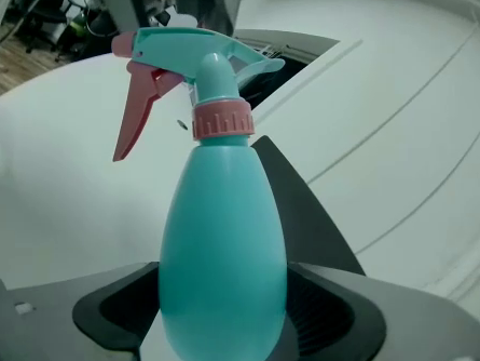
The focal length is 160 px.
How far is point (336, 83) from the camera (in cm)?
67.1
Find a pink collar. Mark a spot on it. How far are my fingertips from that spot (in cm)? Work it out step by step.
Where the fingertips would meet: pixel (211, 253), depth ≈ 10.7 cm
Pink collar: pixel (223, 121), depth ≈ 8.3 cm
Ahead = object depth - fingertip depth = 8.3 - 10.7 = -2.4 cm
Right of the fingertips ≈ 0.8 cm
Down from the fingertips ≈ -8.2 cm
Total distance = √(ahead² + right² + down²) = √((-2.4)² + 0.8² + (-8.2)²) = 8.6 cm
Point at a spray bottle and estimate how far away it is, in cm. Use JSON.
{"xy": [223, 269], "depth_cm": 7.0}
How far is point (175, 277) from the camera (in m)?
0.08
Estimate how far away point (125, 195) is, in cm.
29.0
